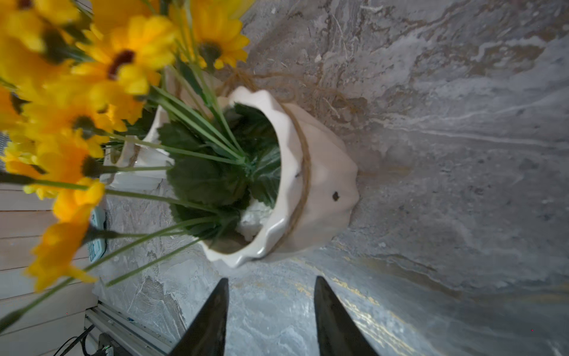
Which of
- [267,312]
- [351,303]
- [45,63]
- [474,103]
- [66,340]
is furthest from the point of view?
[66,340]

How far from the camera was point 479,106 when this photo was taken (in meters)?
0.11

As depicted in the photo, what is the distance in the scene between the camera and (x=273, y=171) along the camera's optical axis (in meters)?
0.10

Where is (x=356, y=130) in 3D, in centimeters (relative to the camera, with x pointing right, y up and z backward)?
(6.1, 3.1, -14.6)

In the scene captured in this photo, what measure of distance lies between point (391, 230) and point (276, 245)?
0.264ft

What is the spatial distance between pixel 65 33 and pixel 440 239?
208 millimetres

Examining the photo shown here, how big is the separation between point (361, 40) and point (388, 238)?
0.441ft

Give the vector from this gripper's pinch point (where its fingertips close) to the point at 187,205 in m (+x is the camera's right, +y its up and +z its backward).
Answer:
(-0.046, 0.036, -0.010)

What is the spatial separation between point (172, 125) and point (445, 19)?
0.17 meters

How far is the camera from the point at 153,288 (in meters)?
0.33

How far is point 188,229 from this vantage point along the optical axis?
106mm

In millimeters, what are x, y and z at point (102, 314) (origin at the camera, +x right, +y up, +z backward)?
(-427, -323, -496)

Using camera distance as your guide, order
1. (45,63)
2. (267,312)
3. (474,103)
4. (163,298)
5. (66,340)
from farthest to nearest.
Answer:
(66,340) → (163,298) → (267,312) → (474,103) → (45,63)

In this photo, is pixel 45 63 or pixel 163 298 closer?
pixel 45 63

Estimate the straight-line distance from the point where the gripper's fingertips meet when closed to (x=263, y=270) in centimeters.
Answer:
9.6

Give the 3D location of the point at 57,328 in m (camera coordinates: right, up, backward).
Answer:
(-0.565, -0.374, -0.519)

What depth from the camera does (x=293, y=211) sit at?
0.09m

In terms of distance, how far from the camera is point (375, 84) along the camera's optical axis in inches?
5.53

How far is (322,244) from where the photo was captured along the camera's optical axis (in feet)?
0.50

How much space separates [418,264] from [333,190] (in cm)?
6.7

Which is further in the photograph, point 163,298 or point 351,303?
point 163,298

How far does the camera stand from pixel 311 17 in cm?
18.0

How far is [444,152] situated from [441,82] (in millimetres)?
39

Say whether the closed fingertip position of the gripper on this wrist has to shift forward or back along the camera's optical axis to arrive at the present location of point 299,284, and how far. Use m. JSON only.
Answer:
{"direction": "forward", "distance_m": 0.065}

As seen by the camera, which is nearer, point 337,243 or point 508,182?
point 508,182

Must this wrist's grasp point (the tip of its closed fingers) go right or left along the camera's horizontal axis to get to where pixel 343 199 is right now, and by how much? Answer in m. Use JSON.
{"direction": "right", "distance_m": 0.040}

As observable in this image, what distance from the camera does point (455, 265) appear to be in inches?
4.14
